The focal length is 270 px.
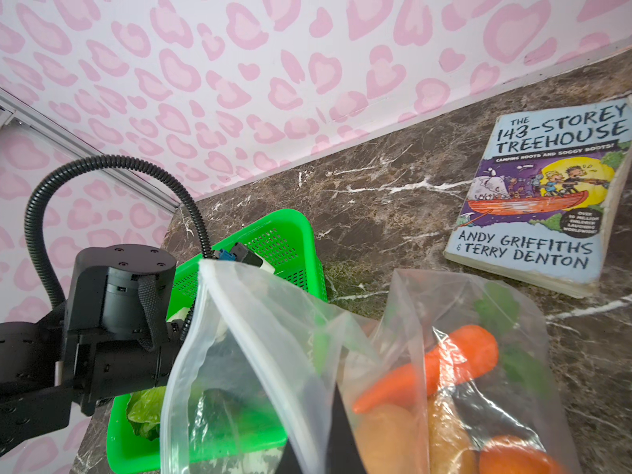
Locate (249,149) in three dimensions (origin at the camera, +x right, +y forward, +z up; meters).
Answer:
(-0.154, 0.623, 0.191)

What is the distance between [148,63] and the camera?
1.584 feet

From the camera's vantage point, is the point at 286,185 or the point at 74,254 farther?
the point at 74,254

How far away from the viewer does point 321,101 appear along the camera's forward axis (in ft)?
1.610

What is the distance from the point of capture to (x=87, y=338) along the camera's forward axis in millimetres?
205

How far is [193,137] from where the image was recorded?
615 millimetres

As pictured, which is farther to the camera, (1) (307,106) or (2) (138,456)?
(1) (307,106)

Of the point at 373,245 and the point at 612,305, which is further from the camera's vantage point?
the point at 373,245

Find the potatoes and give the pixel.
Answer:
[389, 443]

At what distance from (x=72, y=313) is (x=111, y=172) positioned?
2.257 ft

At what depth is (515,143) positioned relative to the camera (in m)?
0.324

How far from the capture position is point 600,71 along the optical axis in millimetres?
329

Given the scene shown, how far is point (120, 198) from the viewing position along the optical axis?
0.760 m

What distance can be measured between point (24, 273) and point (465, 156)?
2.950 feet

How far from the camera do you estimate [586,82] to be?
332 mm

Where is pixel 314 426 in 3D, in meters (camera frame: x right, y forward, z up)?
(0.000, 0.068, -0.046)

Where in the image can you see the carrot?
(433,369)

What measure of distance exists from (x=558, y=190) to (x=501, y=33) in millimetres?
234

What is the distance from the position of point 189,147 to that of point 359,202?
0.456m
